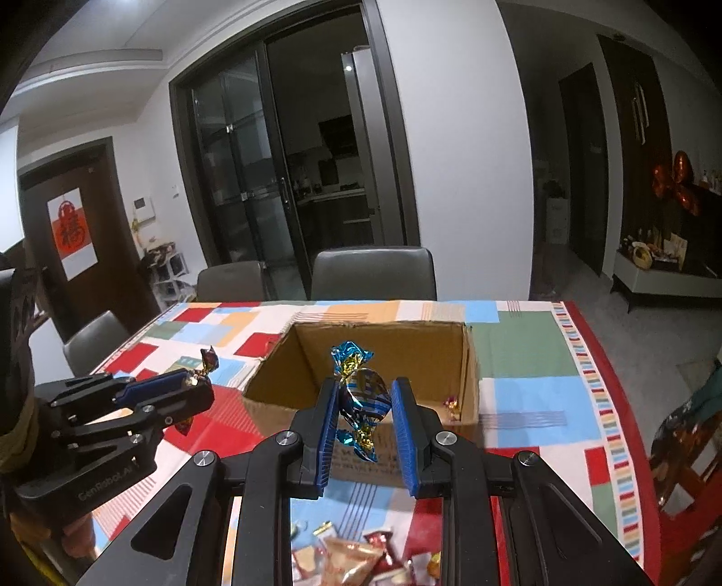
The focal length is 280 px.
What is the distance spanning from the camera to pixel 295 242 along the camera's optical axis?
1.681 metres

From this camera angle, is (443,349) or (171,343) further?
(171,343)

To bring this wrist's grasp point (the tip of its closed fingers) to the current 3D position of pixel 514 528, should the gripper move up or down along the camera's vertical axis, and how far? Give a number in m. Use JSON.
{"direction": "down", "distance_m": 0.021}

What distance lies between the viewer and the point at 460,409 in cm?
34.5

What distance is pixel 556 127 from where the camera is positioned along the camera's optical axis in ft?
7.011

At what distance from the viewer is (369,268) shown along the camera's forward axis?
783 mm

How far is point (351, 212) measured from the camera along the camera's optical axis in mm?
3384

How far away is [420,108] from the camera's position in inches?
40.46

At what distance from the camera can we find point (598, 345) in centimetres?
40.9

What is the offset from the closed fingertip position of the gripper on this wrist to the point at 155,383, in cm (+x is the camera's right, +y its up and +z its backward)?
(-13.5, -1.0, -0.7)

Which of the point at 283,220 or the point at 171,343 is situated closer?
the point at 171,343

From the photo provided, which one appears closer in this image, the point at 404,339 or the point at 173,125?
the point at 404,339

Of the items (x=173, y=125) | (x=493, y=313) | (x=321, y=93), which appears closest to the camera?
(x=493, y=313)

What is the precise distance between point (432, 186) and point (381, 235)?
544 millimetres

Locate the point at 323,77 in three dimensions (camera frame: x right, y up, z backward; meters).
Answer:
(-0.549, 3.052, -2.666)

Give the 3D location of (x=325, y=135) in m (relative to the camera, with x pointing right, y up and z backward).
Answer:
(-0.529, 2.308, -3.131)

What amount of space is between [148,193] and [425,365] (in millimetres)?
2566

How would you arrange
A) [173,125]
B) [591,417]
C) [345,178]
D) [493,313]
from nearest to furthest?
[591,417]
[493,313]
[173,125]
[345,178]

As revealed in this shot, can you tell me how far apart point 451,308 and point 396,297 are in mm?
169

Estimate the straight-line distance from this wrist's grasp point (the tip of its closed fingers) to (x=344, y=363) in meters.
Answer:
0.017

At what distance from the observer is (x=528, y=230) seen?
3.865ft

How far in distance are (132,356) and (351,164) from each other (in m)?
3.571

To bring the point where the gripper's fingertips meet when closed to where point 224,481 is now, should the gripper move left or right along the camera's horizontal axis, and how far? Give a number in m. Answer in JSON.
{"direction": "left", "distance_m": 0.040}

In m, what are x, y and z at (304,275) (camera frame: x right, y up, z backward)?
(-0.401, 0.234, -1.799)

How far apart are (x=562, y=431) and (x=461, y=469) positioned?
1.214 ft

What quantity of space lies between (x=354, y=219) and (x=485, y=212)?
7.965 ft

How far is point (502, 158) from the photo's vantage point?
1044 mm
